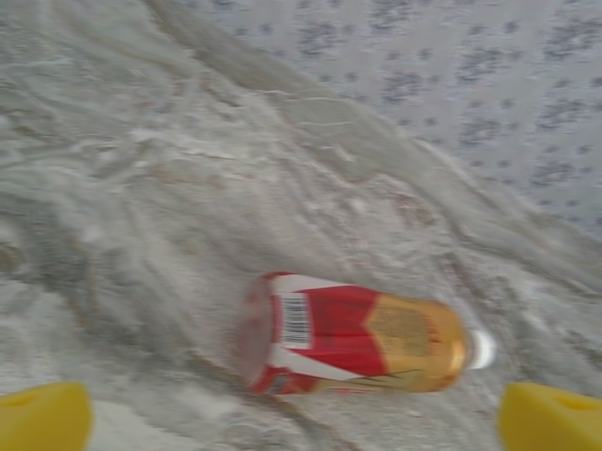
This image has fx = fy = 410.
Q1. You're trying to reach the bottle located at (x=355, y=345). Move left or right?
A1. I'm going with right.

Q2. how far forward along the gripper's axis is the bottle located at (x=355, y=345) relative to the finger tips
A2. 0.119 metres in the pointing direction.

